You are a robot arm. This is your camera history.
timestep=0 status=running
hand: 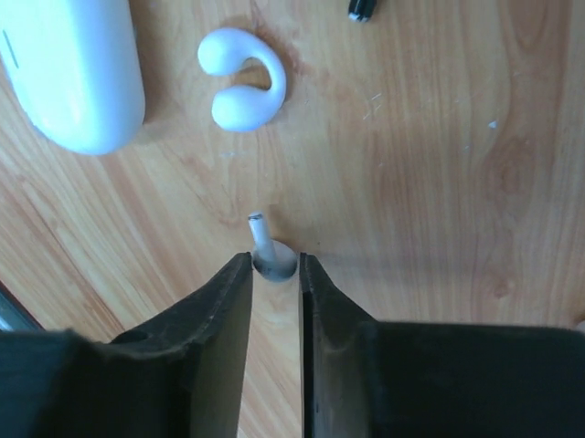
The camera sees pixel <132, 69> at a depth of 11.0 cm.
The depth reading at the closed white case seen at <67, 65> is 10.1 cm.
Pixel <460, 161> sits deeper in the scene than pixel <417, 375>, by 8.4 cm.
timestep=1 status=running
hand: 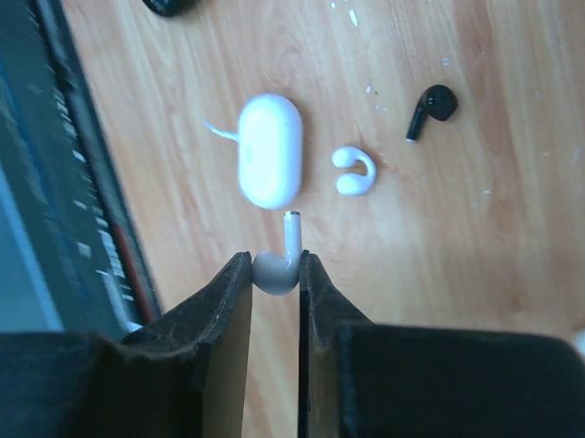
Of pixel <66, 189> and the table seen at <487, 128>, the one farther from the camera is pixel <66, 189>.
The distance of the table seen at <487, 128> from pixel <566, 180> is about 4.3 cm.
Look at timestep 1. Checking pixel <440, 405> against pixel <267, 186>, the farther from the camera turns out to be pixel <267, 186>.
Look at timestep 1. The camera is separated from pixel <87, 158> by 32.9 cm.
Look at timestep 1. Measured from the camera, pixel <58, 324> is 40.1 cm away.
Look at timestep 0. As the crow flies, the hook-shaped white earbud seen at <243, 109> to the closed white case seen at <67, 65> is 4.7 cm.
